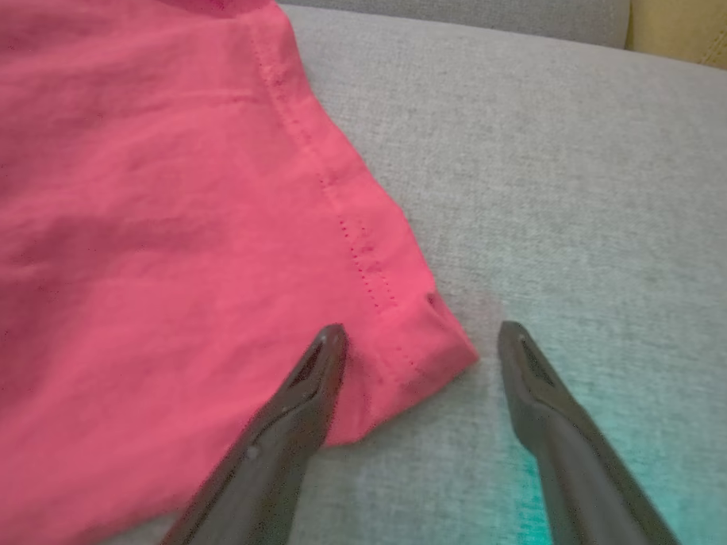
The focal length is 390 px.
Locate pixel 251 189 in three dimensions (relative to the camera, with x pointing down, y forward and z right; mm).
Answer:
(-25, 124, -33)

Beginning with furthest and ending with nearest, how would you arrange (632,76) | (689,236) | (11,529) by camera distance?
(632,76), (689,236), (11,529)

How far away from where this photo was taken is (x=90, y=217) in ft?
0.382

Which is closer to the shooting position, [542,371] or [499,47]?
[542,371]

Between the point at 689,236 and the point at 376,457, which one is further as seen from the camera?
the point at 689,236

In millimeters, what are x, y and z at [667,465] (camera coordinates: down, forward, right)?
(47, 82, 74)

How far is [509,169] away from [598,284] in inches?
1.94

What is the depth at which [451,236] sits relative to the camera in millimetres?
117

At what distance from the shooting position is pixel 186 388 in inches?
3.77

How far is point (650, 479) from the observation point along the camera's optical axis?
81mm

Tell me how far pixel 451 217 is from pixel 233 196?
0.214ft

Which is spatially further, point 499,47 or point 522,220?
point 499,47

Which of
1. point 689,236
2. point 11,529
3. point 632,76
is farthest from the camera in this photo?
point 632,76

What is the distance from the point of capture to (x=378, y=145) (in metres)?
0.139

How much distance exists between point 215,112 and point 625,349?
0.146 meters

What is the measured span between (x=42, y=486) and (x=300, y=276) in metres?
0.072

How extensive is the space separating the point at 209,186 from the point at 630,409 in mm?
133

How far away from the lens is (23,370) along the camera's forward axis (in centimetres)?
10.0

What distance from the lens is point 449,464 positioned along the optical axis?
86 millimetres

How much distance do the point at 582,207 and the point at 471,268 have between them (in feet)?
0.150

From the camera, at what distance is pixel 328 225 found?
0.388ft

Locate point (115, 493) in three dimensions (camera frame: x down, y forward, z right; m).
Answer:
(0.046, 0.084, -0.052)

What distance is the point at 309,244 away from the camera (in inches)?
4.55
